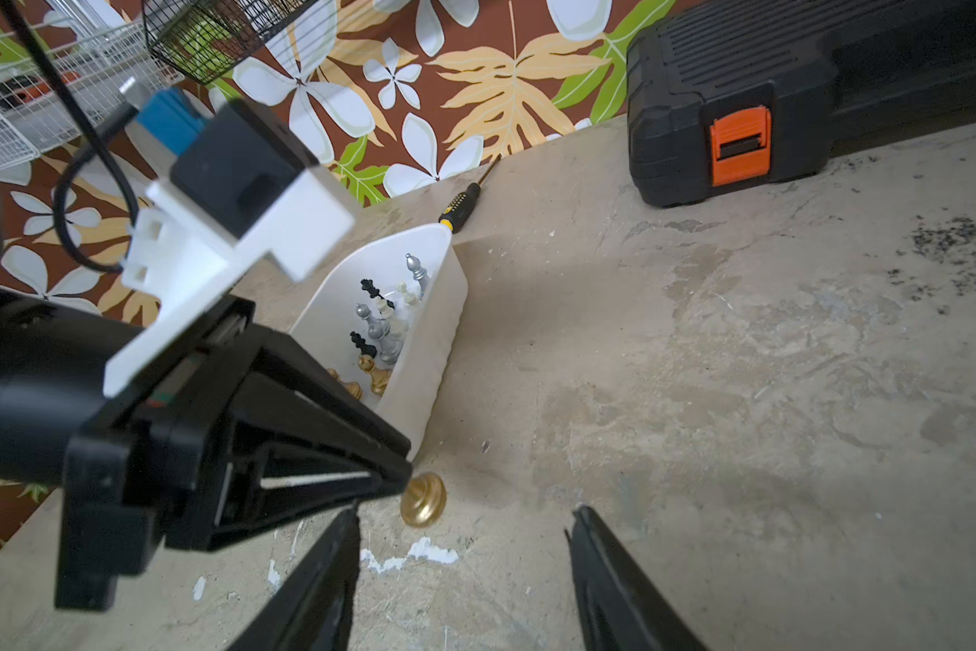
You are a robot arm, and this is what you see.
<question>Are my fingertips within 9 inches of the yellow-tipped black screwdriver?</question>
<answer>no</answer>
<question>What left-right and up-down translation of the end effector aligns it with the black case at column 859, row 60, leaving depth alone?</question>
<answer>11 inches to the right / 5 inches up</answer>
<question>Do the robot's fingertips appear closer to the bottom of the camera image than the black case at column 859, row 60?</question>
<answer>yes</answer>
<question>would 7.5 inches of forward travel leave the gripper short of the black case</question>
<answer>yes</answer>
